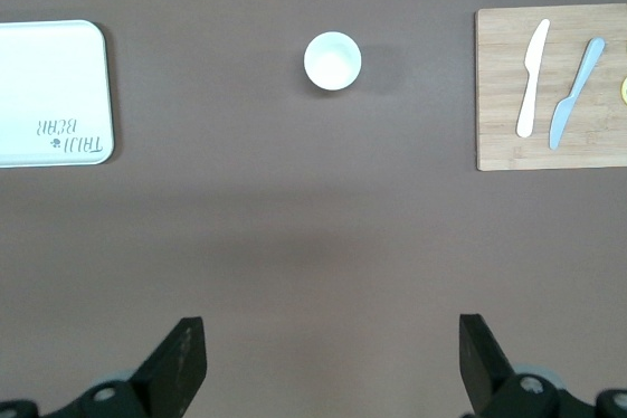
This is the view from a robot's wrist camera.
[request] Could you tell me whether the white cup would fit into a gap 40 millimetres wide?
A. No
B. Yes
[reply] A.
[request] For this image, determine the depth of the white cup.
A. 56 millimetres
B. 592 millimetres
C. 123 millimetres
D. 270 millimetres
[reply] B.
